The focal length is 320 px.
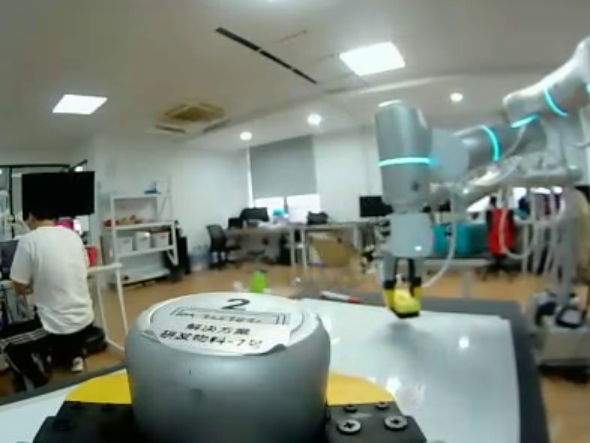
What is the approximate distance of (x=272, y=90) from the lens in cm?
394.7

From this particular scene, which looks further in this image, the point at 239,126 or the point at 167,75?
the point at 239,126

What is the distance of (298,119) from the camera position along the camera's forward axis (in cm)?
505.4

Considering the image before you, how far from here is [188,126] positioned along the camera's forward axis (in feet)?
16.20

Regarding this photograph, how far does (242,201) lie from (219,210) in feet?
1.71

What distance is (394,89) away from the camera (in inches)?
151.47

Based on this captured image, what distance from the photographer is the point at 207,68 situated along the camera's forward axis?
307.7 cm

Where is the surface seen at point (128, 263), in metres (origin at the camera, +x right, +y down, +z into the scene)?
(-2.591, 0.653, 4.463)

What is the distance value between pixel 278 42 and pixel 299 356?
10.468ft

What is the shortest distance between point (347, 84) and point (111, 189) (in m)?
3.90

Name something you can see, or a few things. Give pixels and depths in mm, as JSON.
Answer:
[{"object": "probe", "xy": [224, 377], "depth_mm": 58}]

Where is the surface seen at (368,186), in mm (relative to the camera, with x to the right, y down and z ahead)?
(1305, -606, 5489)

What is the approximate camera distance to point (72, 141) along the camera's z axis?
4438 millimetres

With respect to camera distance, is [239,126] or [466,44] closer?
[466,44]

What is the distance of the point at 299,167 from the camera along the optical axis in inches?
230.24

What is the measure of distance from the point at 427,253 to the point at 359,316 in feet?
0.87

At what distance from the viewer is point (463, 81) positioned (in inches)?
135.57

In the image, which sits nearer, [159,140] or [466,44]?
[466,44]
